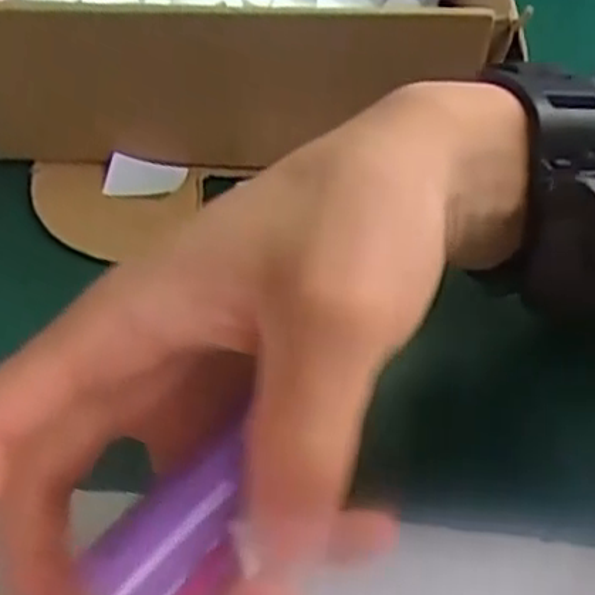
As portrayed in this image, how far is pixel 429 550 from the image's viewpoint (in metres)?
0.248

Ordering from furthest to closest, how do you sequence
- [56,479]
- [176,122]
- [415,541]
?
[176,122], [415,541], [56,479]

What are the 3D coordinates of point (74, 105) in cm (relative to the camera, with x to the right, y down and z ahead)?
(-8.3, -7.2, 35.0)

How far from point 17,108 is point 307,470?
22.7 cm

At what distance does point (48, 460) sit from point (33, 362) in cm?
3.2

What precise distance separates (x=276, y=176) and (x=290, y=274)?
29 mm

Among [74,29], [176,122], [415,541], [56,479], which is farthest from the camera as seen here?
[176,122]

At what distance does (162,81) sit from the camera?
0.335 metres

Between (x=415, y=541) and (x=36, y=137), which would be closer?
(x=415, y=541)

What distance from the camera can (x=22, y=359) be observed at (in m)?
0.200

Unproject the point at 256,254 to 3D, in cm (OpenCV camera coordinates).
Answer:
(-0.9, -0.9, 19.7)

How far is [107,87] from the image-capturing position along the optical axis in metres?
0.342

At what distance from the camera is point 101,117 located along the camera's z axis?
0.353 meters

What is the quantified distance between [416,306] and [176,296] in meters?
0.051

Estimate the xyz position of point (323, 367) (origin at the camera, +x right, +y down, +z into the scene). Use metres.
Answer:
(0.005, 0.014, 0.187)

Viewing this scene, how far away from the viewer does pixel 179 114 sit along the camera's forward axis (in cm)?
34.9

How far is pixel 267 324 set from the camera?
0.189 meters

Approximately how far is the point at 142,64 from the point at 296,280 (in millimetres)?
167

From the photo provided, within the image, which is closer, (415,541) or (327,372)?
(327,372)

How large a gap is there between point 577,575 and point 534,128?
0.393 feet

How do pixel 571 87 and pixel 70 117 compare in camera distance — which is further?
pixel 70 117

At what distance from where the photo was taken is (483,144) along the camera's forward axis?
23.5cm

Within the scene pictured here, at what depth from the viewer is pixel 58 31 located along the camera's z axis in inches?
12.72
